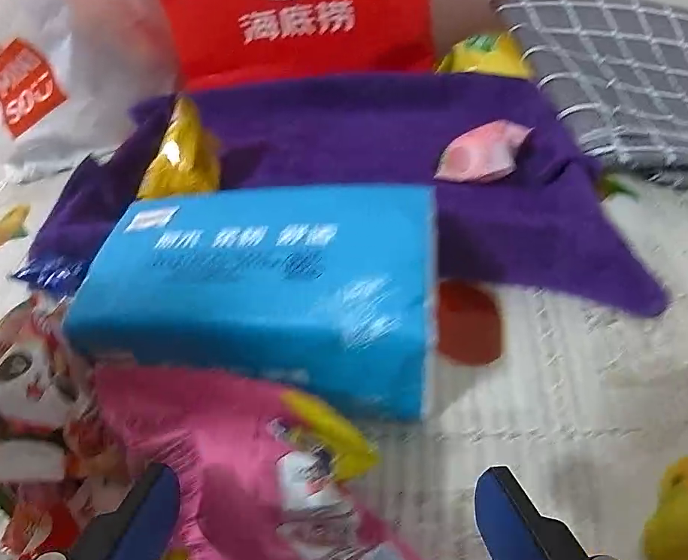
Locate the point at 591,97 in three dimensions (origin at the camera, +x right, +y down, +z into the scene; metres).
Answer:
(0.188, -0.147, 0.302)

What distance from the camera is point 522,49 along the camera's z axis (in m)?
0.349

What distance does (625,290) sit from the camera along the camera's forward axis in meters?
0.207

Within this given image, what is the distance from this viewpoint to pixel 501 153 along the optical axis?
280mm

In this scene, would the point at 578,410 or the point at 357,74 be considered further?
the point at 357,74

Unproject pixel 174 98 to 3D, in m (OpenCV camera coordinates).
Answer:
(-0.155, -0.175, 0.393)

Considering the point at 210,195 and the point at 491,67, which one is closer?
the point at 210,195

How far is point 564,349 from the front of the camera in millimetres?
199

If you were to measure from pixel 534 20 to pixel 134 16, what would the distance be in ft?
1.230

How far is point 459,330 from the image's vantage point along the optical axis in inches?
8.44

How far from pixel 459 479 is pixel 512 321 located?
8.5 centimetres

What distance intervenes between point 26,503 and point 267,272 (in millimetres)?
144

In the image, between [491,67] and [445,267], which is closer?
[445,267]

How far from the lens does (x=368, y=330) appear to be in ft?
0.494

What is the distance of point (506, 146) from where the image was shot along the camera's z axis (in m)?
0.285

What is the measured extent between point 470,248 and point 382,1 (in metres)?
0.240

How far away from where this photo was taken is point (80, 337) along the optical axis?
17.5cm

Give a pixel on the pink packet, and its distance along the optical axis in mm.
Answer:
(273, 515), 110 mm
